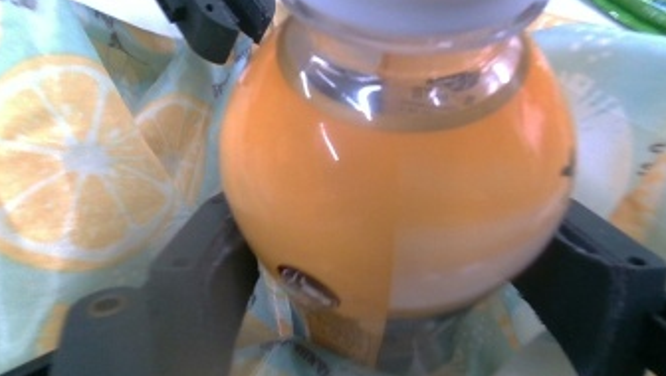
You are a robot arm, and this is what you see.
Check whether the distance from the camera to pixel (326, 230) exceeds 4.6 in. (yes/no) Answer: no
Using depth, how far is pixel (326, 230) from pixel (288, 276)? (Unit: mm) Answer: about 12 mm
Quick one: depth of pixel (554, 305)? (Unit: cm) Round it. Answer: about 8 cm
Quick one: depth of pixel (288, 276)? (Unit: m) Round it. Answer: about 0.07 m
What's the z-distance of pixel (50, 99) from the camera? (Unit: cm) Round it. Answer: about 10 cm
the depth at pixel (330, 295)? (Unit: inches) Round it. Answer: about 3 in
